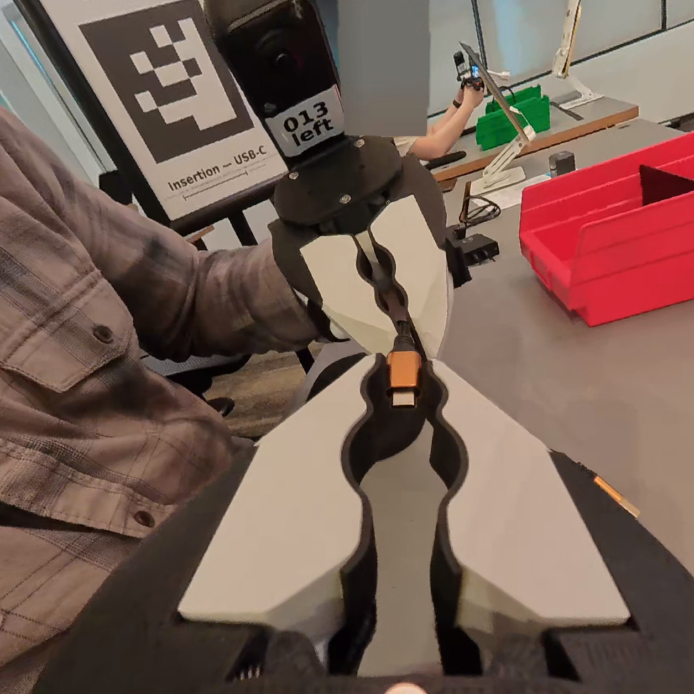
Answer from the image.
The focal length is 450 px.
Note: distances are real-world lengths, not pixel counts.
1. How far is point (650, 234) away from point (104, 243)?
453mm
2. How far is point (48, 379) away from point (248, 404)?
2086mm
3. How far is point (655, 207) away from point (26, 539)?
471mm
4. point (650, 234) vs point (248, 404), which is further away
point (248, 404)
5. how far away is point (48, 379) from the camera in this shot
287mm
